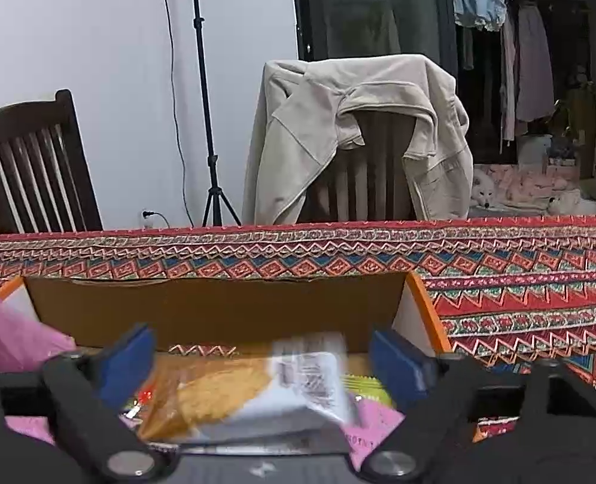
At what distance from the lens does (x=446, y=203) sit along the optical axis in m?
1.104

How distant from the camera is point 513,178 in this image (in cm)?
315.4

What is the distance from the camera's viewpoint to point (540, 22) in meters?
2.644

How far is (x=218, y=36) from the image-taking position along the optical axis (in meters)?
1.619

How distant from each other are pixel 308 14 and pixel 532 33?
6.526 ft

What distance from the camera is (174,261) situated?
518mm

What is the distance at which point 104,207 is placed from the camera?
49.38 inches

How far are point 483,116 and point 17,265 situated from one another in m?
3.117

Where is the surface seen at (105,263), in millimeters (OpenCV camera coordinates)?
(-242, 29, 524)

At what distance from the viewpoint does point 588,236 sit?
51.0 cm

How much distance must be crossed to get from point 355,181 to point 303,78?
297 millimetres

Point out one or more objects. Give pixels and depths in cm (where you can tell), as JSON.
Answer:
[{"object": "beige jacket", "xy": [354, 139], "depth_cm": 108.0}, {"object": "light stand", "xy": [197, 36], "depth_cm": 157.1}, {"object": "cookie packet", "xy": [239, 398]}, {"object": "dark wooden chair", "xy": [30, 167], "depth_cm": 87.6}]

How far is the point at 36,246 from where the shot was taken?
0.591 meters

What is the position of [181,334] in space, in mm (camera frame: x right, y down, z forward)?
(-93, 75, 342)

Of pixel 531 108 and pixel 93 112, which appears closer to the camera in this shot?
pixel 93 112

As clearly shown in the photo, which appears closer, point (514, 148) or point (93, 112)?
point (93, 112)

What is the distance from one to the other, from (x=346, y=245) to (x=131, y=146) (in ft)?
3.641

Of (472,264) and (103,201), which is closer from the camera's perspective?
(472,264)
